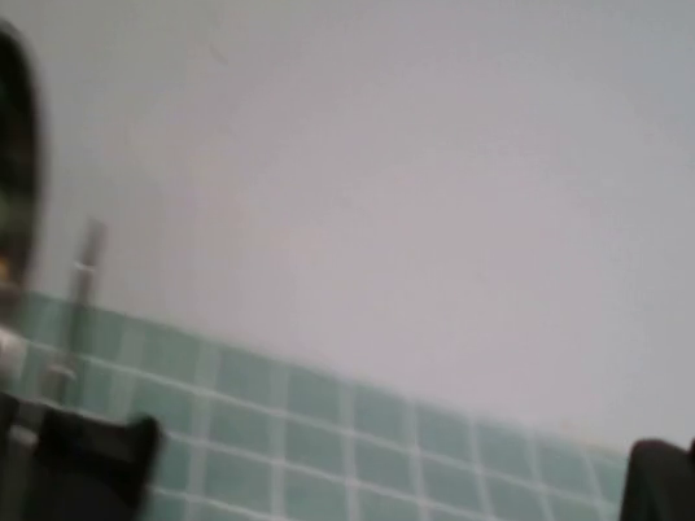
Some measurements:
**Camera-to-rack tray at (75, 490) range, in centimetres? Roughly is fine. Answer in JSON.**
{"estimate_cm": 42}

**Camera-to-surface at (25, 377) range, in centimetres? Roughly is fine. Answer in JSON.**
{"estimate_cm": 47}

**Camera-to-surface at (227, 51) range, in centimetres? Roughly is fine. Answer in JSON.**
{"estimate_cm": 43}

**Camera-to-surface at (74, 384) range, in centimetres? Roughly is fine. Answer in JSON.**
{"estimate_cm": 48}

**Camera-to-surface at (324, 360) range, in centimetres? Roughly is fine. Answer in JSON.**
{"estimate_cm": 57}

